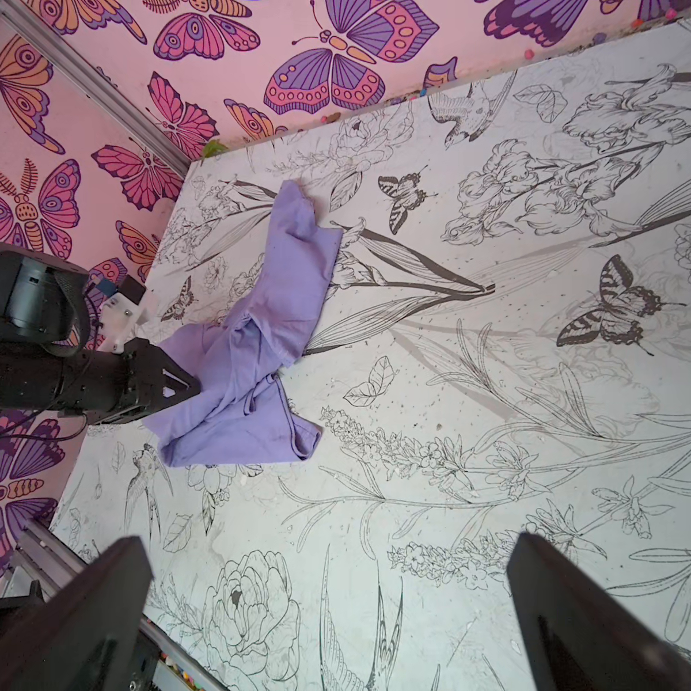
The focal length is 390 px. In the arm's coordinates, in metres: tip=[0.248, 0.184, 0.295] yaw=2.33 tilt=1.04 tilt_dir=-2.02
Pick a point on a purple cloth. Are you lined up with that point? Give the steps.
Purple cloth: pixel (238, 423)
Where the gripper would land if lowered vertically: (511, 555)
Error right in the picture ≈ -0.295 m
Error up in the picture ≈ 0.137 m
Picture right, in the arm's axes = (cos(yaw), sin(yaw)) = (cos(2.33), sin(2.33)) = (-0.688, 0.725)
Picture up, in the arm's axes = (-sin(yaw), cos(yaw)) = (-0.725, -0.688)
Move = error right * picture right + error up * picture up = -0.295 * (-0.688, 0.725) + 0.137 * (-0.725, -0.688) = (0.104, -0.308) m
New position = tip + move = (0.248, 0.184) + (0.104, -0.308) = (0.352, -0.124) m
Distance to move = sqrt(0.104^2 + (-0.308)^2) = 0.325 m
Lined up (within 0.02 m)? 0.325 >= 0.02, so no
